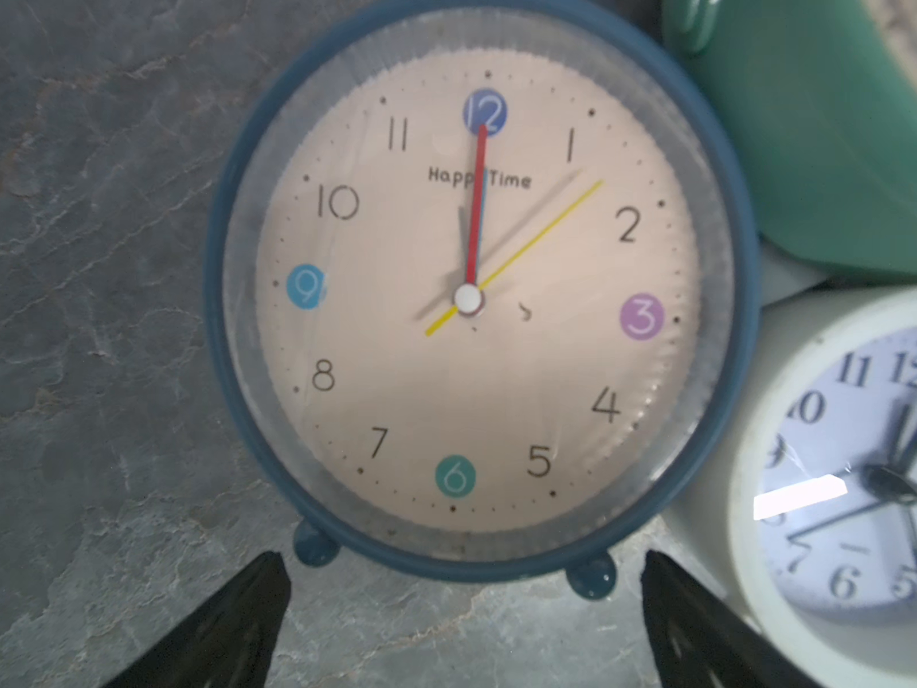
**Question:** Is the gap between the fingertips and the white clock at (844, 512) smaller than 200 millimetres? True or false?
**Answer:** true

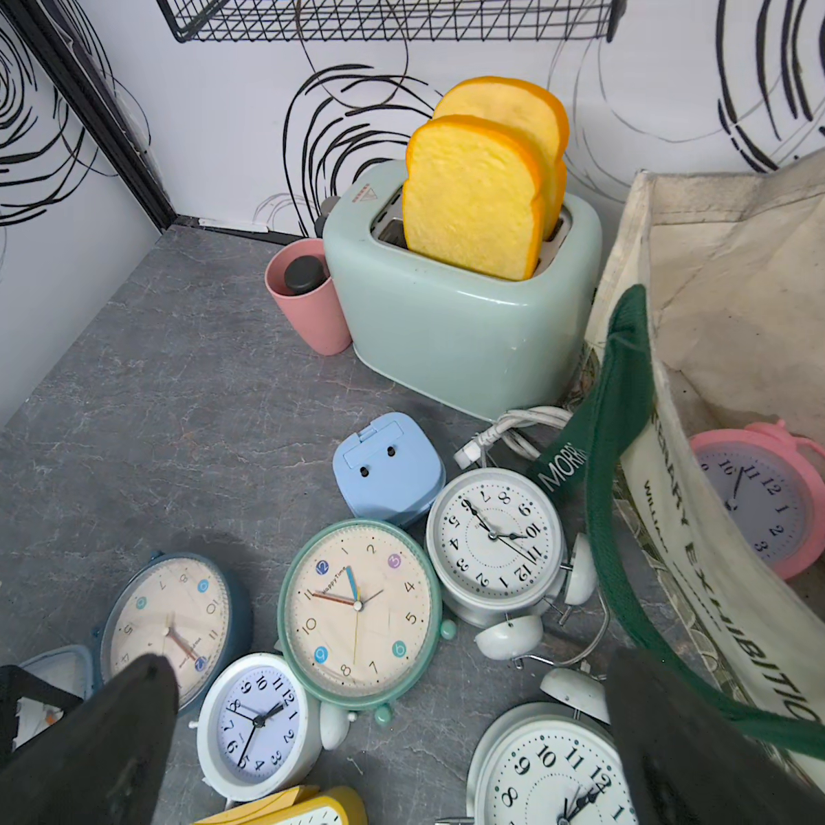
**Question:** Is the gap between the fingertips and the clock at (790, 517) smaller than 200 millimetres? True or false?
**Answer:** false

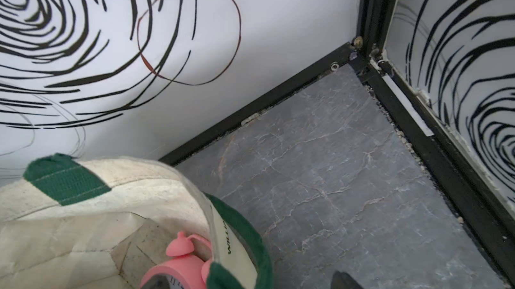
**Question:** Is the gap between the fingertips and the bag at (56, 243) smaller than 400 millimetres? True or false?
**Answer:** true

